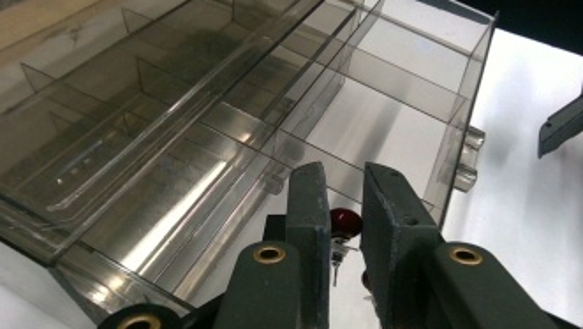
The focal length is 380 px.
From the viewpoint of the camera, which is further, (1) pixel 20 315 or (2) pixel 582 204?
(2) pixel 582 204

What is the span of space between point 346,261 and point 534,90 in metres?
0.254

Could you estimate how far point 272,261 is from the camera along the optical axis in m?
0.069

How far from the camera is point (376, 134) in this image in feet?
0.916

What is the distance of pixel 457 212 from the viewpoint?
24.0cm

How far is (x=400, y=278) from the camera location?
0.075 meters

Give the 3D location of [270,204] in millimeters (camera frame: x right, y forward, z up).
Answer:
(-12, 230, -24)

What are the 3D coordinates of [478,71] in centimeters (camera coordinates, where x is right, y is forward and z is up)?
(9.1, 18.2, 4.5)

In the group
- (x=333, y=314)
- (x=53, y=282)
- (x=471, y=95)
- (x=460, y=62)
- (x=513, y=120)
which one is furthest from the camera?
(x=513, y=120)

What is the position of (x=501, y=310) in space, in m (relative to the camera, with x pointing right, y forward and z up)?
(0.031, 0.055, -0.022)

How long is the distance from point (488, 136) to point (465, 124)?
0.159 metres

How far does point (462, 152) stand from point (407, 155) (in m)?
0.123

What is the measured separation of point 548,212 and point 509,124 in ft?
0.274

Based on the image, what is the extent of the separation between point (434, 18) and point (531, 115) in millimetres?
139

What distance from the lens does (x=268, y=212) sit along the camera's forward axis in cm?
22.7

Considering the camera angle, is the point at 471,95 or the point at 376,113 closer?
the point at 471,95

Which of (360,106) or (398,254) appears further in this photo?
(360,106)

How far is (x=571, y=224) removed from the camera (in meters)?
0.243

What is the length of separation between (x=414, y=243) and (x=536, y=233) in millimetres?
212

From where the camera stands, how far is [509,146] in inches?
11.17

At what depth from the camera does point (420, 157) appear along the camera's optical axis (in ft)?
0.880

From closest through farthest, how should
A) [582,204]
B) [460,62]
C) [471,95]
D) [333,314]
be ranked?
[471,95], [333,314], [460,62], [582,204]

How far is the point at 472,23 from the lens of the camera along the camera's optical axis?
0.225m
